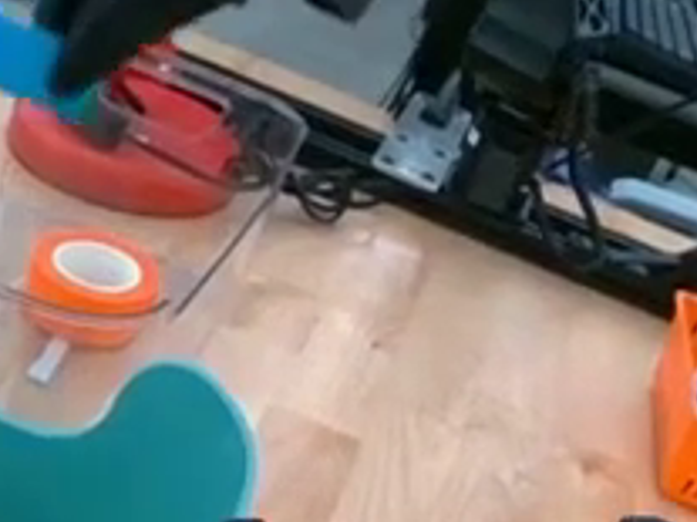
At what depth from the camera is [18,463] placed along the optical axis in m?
0.338

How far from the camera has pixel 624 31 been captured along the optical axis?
103.2 centimetres

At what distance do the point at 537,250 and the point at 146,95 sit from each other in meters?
0.283

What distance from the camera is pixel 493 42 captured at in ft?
2.387

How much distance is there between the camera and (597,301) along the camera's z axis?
2.427ft

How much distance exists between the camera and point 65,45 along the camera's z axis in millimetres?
401

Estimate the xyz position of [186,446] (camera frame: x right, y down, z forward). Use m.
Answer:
(-0.046, 0.053, 0.309)

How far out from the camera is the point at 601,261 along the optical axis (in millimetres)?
755

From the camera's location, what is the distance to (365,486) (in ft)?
1.606

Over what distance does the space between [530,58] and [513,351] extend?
197mm

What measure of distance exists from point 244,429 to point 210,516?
2.5 centimetres

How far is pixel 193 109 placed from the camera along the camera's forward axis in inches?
26.84

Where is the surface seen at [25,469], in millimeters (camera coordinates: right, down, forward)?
(-102, 66, 339)

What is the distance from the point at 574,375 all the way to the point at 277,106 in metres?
0.250

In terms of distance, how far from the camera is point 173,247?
617mm

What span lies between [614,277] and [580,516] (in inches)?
10.59

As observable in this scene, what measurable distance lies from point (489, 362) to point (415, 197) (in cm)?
18.0

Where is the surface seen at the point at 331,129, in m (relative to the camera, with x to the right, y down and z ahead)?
(-0.013, -0.095, 0.818)
